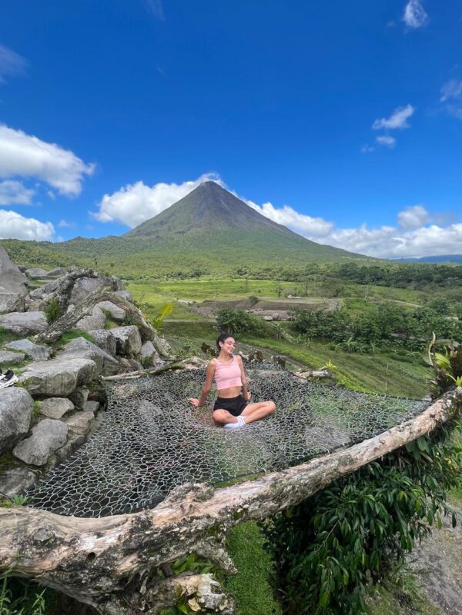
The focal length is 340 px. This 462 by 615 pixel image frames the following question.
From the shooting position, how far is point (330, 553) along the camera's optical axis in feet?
10.8

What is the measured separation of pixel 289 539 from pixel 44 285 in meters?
17.8

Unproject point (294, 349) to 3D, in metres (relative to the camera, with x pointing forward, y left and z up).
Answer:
(27.92, -5.23, -3.46)

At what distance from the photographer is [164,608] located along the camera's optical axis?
8.64ft

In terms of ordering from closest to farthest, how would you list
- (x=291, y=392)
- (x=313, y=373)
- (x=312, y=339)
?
(x=291, y=392) → (x=313, y=373) → (x=312, y=339)

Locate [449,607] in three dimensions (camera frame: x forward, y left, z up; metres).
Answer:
(5.91, -3.81, -5.24)

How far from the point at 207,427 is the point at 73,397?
70.1 inches

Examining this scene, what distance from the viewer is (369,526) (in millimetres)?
3295

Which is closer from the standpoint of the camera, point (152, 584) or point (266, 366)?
point (152, 584)

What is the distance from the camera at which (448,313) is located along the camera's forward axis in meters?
46.2

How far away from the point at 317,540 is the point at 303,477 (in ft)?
3.01

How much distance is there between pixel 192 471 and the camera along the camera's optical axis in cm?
329

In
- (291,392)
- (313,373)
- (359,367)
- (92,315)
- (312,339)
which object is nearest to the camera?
(291,392)

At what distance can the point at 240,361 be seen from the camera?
16.5ft

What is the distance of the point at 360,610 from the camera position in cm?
355

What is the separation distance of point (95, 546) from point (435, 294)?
76258mm

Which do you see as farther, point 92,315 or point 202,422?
point 92,315

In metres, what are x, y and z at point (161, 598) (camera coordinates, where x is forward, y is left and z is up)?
(2.61, 0.54, -2.24)

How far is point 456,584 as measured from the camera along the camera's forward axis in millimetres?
6383

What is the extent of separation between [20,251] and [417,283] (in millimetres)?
75855

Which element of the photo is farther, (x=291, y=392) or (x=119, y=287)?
(x=119, y=287)

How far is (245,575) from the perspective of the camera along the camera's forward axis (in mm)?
5000

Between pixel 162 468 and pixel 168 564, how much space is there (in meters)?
0.77
